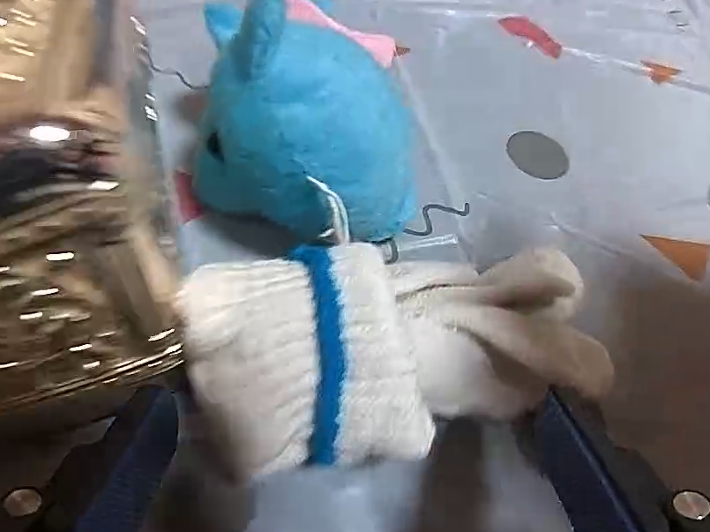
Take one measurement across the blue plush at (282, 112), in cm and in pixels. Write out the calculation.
Physical span ≈ 5.8 cm
Endpoints: (207, 107), (411, 121)
Span in pixels = sqrt((411 - 207)^2 + (121 - 107)^2) = 204 px
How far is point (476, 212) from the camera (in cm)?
19.2
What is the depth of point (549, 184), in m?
0.202
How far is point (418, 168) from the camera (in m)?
0.203
